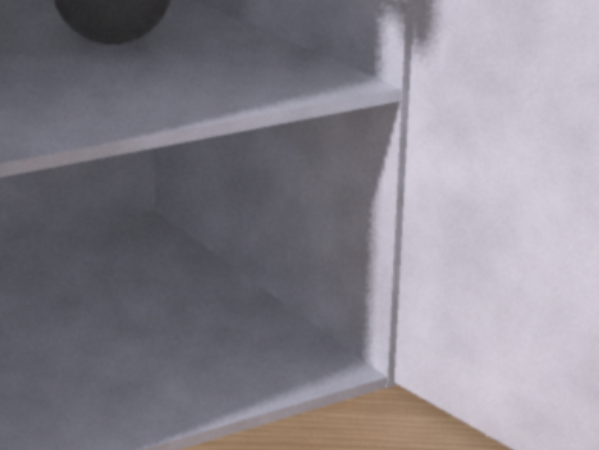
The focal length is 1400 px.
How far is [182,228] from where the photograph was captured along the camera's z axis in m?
0.79

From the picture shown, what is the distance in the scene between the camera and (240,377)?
636 millimetres

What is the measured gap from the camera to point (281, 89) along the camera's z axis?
58.4cm

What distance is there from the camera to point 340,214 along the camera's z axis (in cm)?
64.6

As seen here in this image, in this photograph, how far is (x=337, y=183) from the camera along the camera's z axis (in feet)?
2.11

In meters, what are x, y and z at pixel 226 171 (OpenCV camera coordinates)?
(-0.038, -0.028, 0.733)

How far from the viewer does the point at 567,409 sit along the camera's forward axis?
56.1 cm

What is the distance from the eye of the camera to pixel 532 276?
55.8 cm

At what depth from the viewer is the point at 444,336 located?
607mm

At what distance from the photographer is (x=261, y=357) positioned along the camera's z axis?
0.65m
